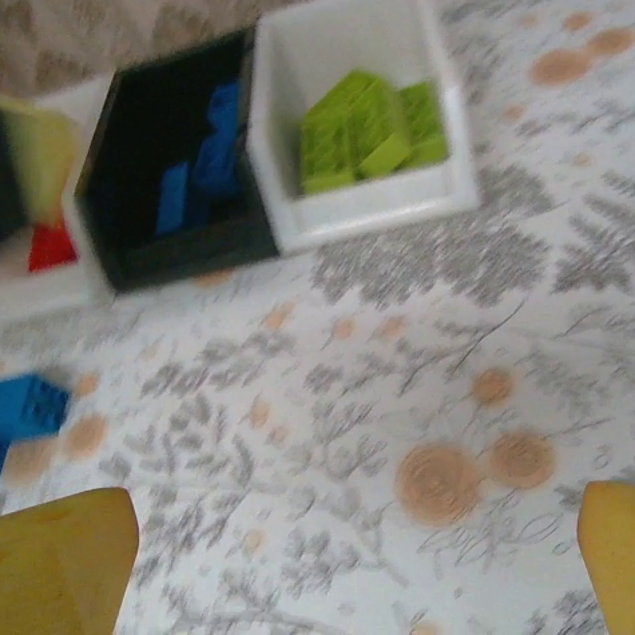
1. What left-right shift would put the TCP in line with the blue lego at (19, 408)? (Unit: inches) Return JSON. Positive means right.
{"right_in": -7.9}
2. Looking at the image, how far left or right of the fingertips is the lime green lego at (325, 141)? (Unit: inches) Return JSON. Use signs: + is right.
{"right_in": -0.6}
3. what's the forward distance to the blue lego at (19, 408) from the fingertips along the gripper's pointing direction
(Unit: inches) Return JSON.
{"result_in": 7.5}
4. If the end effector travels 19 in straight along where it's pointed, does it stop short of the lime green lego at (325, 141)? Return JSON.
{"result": false}
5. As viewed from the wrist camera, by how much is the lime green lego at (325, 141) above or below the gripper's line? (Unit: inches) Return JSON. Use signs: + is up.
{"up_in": 1.2}
